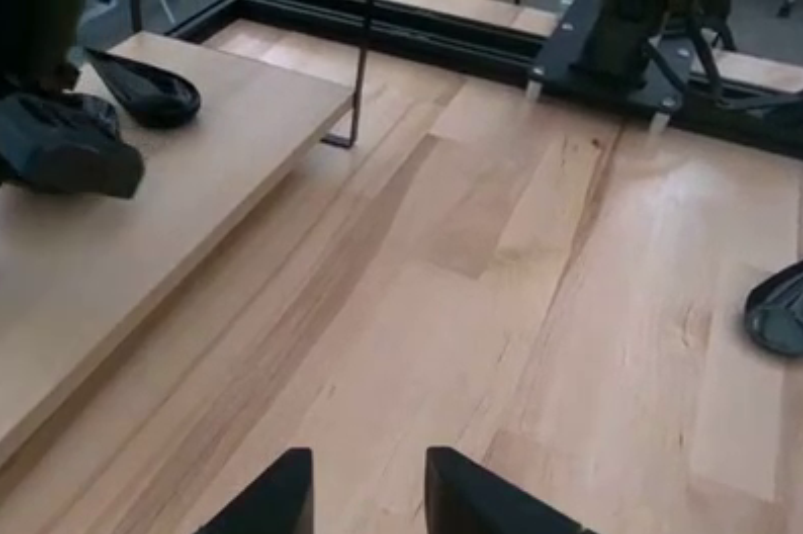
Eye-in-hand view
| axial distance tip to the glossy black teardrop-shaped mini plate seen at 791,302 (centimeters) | 28.7 |
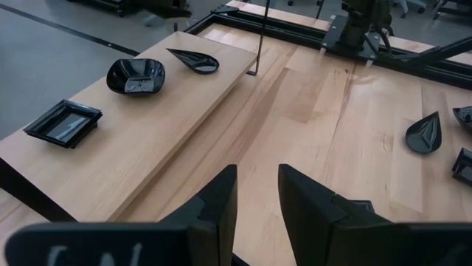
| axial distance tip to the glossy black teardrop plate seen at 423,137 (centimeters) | 26.2 |
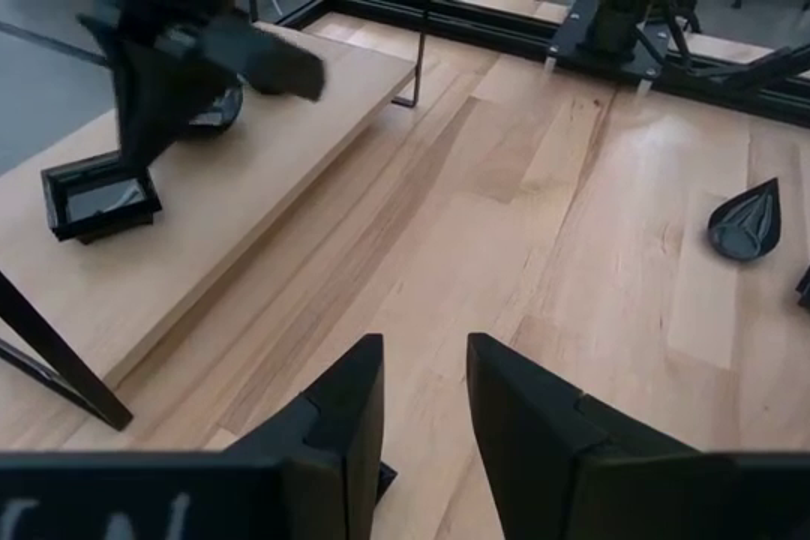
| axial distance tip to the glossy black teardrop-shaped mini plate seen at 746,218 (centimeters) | 28.7 |
